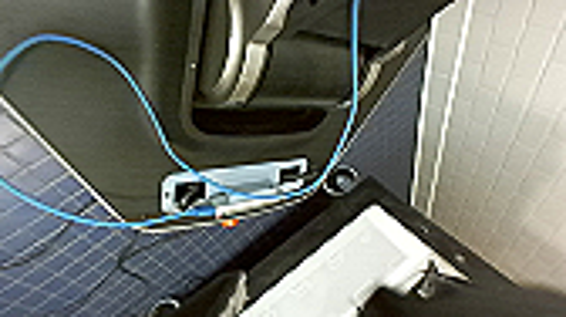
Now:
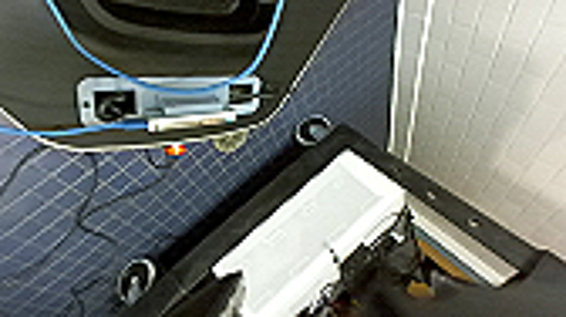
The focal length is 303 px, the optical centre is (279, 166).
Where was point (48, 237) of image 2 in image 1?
[91, 278]
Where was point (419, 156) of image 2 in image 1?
[443, 204]
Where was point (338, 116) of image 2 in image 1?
[364, 166]
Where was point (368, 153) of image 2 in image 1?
[396, 210]
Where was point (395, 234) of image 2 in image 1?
[422, 292]
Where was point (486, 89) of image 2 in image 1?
[514, 148]
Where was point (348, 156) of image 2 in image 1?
[375, 211]
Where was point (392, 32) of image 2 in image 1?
[419, 87]
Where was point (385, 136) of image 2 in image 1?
[409, 182]
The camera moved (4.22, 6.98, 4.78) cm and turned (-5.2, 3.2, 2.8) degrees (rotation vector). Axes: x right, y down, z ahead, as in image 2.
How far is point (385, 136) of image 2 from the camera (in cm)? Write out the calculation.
Match in image 1: (409, 182)
Lens distortion: small
Without the rotation = (409, 182) rotated by (5.2, -3.2, -2.8) degrees = (389, 149)
Disparity in y = 149 − 136 = 13 px
Pixels from centre = 149 − 166 = -17 px
Depth = (focal length × move down − pixels from centre × move ahead) ÷ disparity = (303 × 6.98 − (-17) × 4.78) ÷ 13 = (2114.94 − (-81.26)) ÷ 13 = 2196.2 ÷ 13 = 168.9 cm
